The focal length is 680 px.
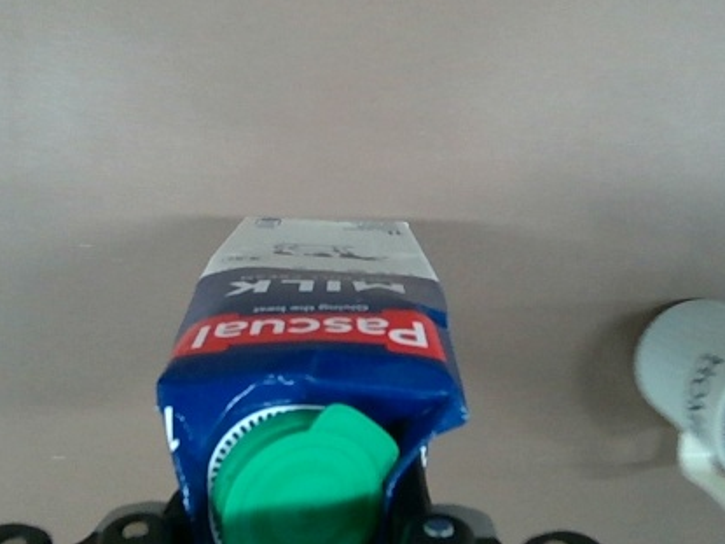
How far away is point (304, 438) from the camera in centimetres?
11.8

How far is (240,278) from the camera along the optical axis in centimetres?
17.1

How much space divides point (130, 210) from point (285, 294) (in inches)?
10.26

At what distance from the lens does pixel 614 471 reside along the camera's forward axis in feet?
1.414

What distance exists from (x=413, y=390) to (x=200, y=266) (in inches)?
11.43

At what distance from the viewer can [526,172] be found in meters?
0.396

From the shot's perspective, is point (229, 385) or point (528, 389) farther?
point (528, 389)

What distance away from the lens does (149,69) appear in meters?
0.376

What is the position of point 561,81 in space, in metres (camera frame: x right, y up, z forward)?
(0.115, 0.110, 0.388)

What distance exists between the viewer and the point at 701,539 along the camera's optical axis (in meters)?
0.442

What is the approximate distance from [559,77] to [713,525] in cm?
30.1

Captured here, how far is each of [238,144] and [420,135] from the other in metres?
0.105

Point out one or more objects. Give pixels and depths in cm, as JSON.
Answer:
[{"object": "green cap", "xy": [299, 499], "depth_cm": 11.9}]

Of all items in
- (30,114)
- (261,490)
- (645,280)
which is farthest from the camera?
(645,280)

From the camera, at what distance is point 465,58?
383 millimetres

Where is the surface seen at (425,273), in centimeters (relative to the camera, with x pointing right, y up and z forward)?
(1.8, 0.0, 20.0)

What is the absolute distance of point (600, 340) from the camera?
416 millimetres

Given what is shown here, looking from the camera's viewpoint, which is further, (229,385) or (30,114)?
(30,114)
